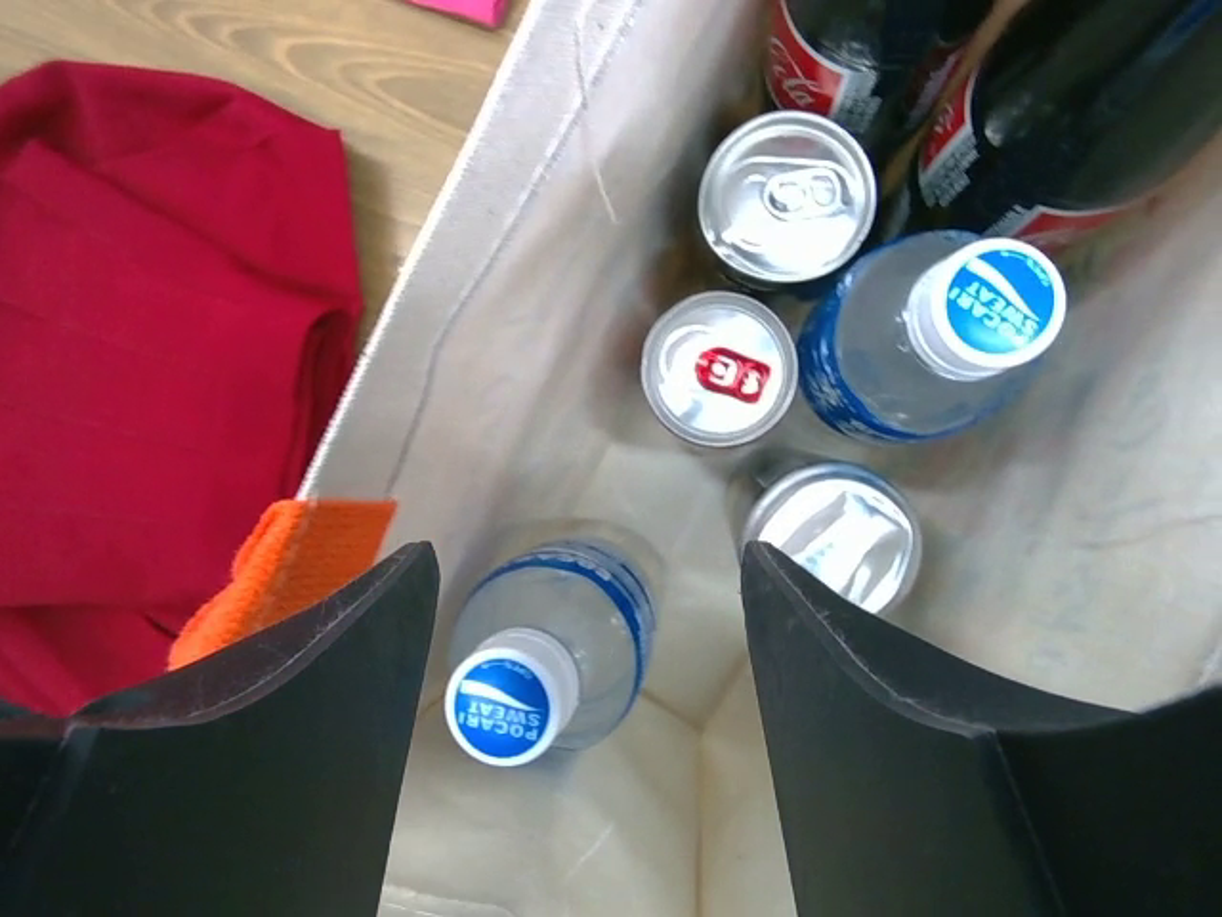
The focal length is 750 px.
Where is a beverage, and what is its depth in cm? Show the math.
Location: (867, 65)
Opposite edges: (766, 81), (948, 81)
Size in pixels = 948 − 766 = 182 px
Real size ≈ 5.6 cm
Depth = focal length × real size / size in pixels = 750 × 5.6 / 182 = 23.1 cm
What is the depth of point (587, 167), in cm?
16.3
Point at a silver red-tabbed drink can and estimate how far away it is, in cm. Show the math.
Location: (718, 358)
Opposite edges: (642, 369), (795, 369)
Size in pixels = 795 − 642 = 153 px
Real size ≈ 5.1 cm
Depth = focal length × real size / size in pixels = 750 × 5.1 / 153 = 25.0 cm
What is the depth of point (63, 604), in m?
0.372
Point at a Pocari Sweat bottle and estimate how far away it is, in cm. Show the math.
Location: (554, 635)
Opposite edges: (451, 653), (650, 653)
Size in pixels = 650 − 451 = 199 px
Real size ≈ 6.0 cm
Depth = focal length × real size / size in pixels = 750 × 6.0 / 199 = 22.6 cm
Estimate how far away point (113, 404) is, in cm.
37.8
